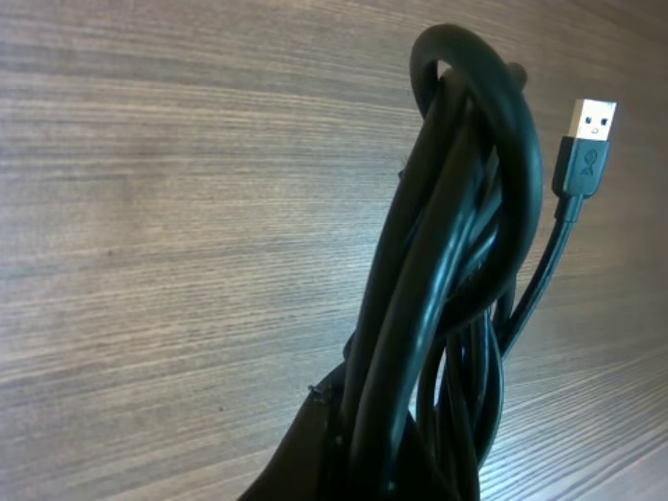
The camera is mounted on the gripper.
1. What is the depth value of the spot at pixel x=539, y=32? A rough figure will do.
roughly 0.39 m
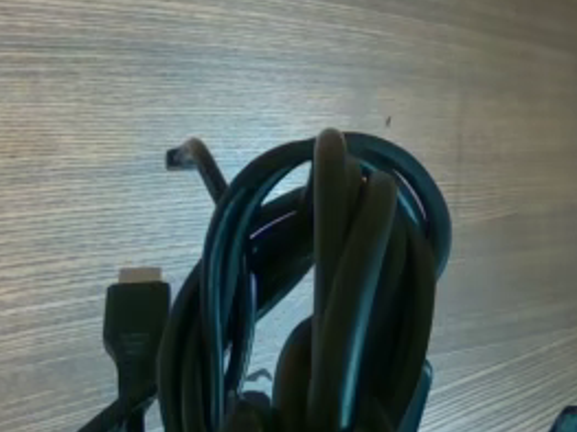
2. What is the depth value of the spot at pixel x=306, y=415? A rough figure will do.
roughly 0.09 m
